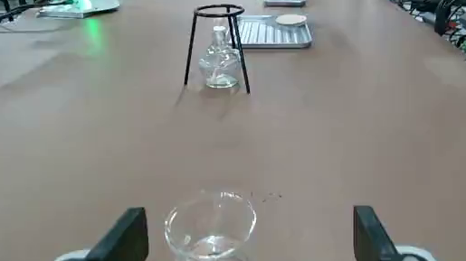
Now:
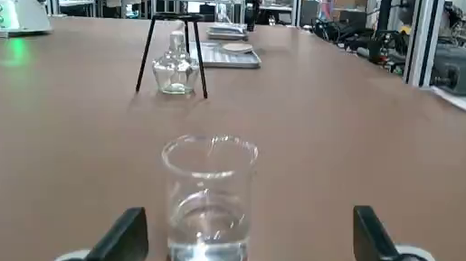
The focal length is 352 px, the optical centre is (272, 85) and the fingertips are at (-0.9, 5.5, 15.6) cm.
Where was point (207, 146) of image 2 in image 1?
[215, 201]
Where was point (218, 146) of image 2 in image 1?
[225, 203]
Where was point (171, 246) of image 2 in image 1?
out of view
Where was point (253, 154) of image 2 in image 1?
[253, 217]
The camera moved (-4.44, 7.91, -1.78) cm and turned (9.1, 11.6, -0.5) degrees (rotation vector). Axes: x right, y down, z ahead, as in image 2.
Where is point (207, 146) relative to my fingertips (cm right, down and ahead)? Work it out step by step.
Same point in image 1: (215, 201)
Lens distortion: small
With the camera's turn undone = (215, 201) rotated by (-9.1, -11.6, 0.5) degrees = (130, 275)
Parallax in y = 275 − 146 = 129 px
Pixels from centre = 275 − 85 = 190 px
Depth = (focal length × move down − pixels from centre × move ahead) / parallax = (352 × 7.91 − 190 × (-1.78)) / 129 = (2784.32 − (-338.2)) / 129 = 3122.52 / 129 = 24.2 cm
Right of the camera = (x − centre x) × depth / focal length = (207 − 272) × 24.2 / 352 = -4.5 cm
Down from the camera = (y − centre y) × depth / focal length = (146 − 85) × 24.2 / 352 = 4.2 cm
From the fingertips = (right, down, depth) − fingertips = (-4.5, 4.2, 24.2) − (-0.9, 5.5, 15.6) = (-3.6, -1.3, 8.6) cm
Between the fingers? no
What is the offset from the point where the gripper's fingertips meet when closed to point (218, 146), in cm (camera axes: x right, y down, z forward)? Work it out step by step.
Same point in image 1: (225, 203)
Lens distortion: small
With the camera's turn undone = (225, 203) rotated by (-9.1, -11.6, 0.5) degrees = (141, 277)
Parallax in y = 277 − 146 = 131 px
Pixels from centre = 277 − 85 = 192 px
Depth = (focal length × move down − pixels from centre × move ahead) / parallax = (352 × 7.91 − 192 × (-1.78)) / 131 = (2784.32 − (-341.76)) / 131 = 3126.08 / 131 = 23.9 cm
Right of the camera = (x − centre x) × depth / focal length = (218 − 272) × 23.9 / 352 = -3.7 cm
Down from the camera = (y − centre y) × depth / focal length = (146 − 85) × 23.9 / 352 = 4.1 cm
From the fingertips = (right, down, depth) − fingertips = (-3.7, 4.1, 23.9) − (-0.9, 5.5, 15.6) = (-2.8, -1.4, 8.3) cm
Between the fingers? no
